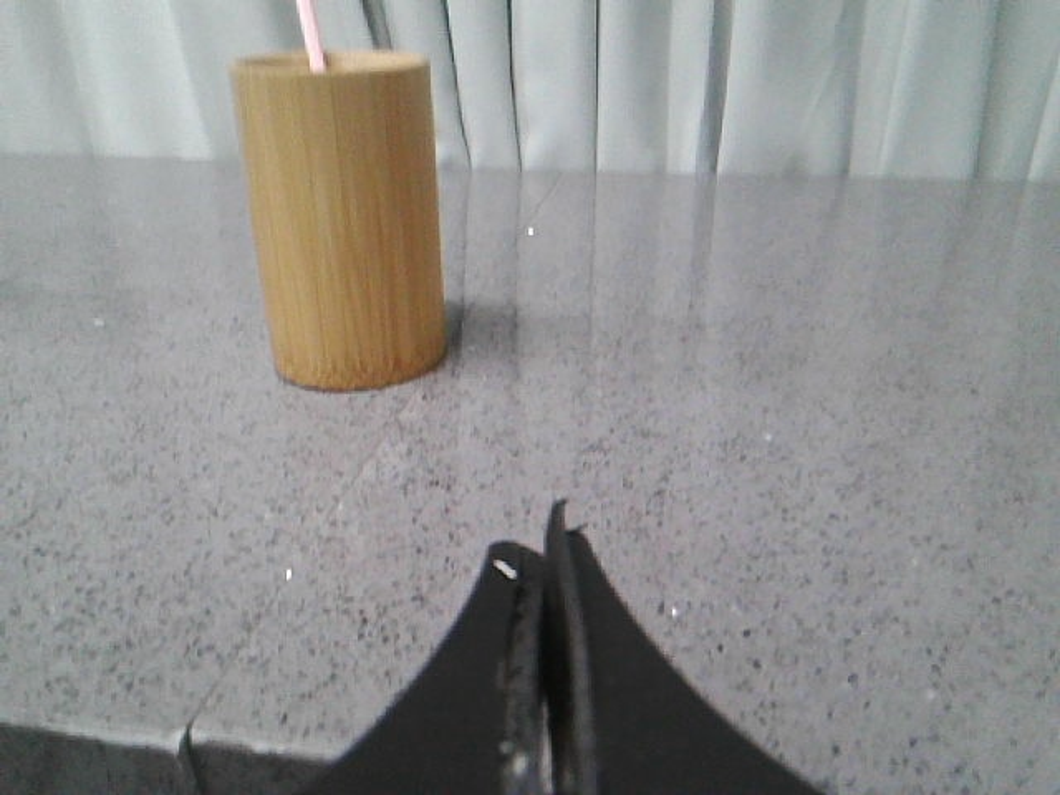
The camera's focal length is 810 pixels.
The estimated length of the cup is 15.1cm.
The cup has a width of 7.6cm.
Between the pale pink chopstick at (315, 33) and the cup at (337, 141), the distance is 7.7cm.
